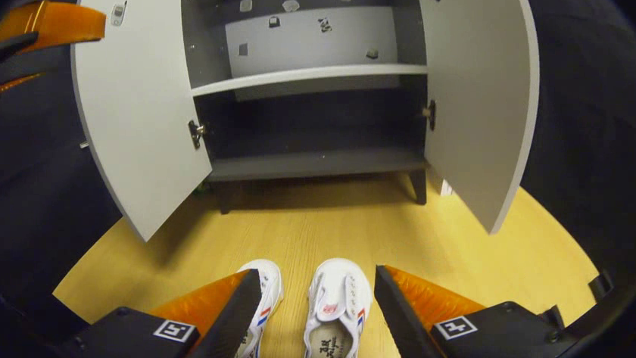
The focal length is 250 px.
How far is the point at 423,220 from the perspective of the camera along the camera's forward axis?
479mm

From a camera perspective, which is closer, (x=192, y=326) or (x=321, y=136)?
(x=192, y=326)

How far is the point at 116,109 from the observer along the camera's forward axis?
8.71 inches

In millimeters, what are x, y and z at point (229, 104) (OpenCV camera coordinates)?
(-254, -239, 626)

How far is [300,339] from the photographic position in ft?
0.90

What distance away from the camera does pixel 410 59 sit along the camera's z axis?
489 mm

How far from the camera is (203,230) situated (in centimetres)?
51.7

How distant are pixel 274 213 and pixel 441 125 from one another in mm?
418

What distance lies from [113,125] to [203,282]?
1.106 feet

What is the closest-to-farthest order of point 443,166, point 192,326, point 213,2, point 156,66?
point 192,326, point 156,66, point 443,166, point 213,2

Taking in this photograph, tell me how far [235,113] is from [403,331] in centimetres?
72.3

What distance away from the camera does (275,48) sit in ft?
1.93

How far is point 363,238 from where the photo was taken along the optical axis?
0.46 meters

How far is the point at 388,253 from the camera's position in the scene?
0.41 metres

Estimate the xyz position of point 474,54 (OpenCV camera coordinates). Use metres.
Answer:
(0.199, -0.172, 0.218)

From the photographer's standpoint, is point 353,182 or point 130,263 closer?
point 130,263

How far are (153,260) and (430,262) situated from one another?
565 mm

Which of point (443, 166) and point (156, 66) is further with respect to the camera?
point (443, 166)

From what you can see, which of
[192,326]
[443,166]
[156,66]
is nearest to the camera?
[192,326]

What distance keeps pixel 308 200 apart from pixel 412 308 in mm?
508

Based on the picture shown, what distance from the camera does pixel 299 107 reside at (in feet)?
2.31

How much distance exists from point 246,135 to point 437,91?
56.8 centimetres

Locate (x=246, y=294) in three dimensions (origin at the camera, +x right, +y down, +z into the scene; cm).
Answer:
(-4.1, 7.7, 12.2)
